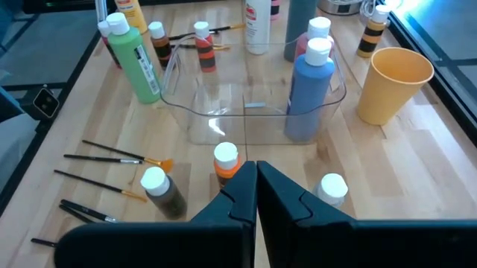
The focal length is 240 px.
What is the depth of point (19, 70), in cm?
197.4
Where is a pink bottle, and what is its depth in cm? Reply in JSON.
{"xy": [320, 23], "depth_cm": 30.4}
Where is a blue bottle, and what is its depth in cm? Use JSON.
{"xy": [314, 69], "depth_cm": 28.7}
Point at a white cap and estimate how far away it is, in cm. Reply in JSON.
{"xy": [154, 181], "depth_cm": 26.2}
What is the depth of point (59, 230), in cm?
33.3
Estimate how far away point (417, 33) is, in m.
0.54
